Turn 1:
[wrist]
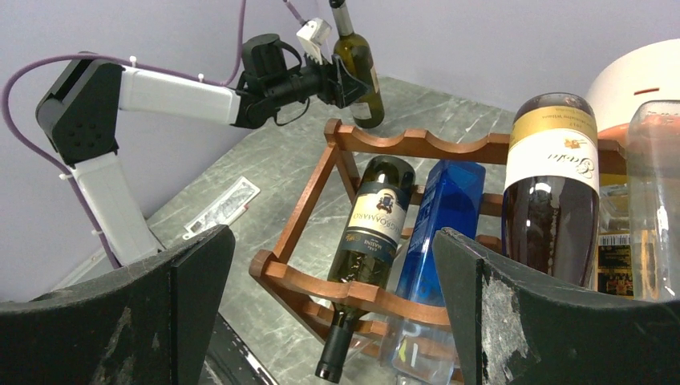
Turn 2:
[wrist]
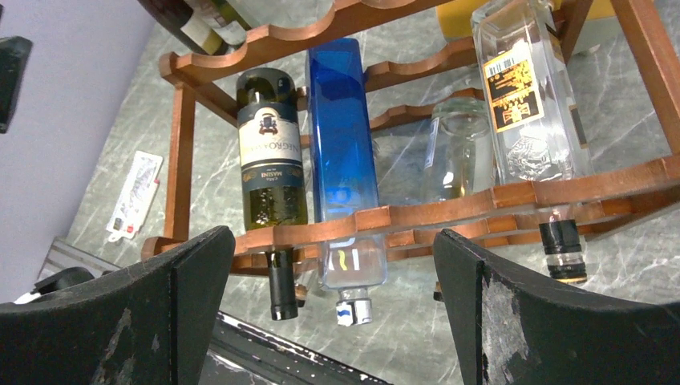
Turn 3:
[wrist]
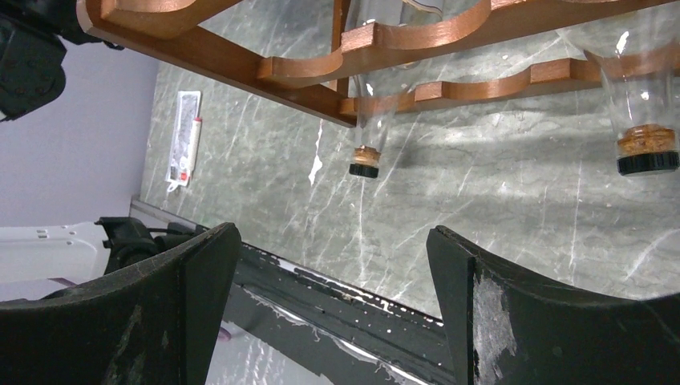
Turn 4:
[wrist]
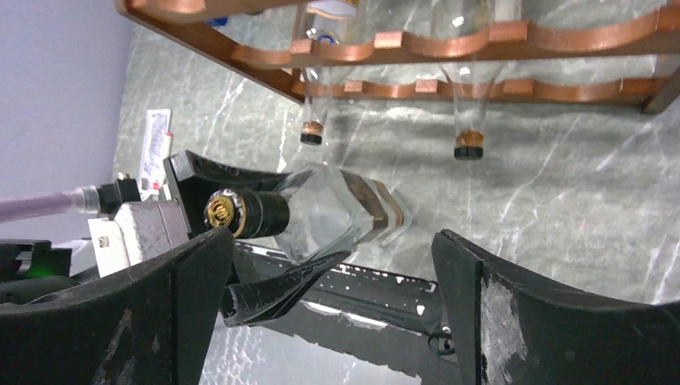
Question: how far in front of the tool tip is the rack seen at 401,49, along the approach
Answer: About 20.1 centimetres, forward only.

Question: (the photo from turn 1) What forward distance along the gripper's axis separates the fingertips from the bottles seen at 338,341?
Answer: About 4.3 centimetres, forward only.

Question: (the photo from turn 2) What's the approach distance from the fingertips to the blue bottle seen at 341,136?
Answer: The blue bottle seen at 341,136 is 19.1 centimetres ahead.

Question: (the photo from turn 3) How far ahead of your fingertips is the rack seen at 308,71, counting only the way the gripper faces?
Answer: 16.4 centimetres in the pointing direction.

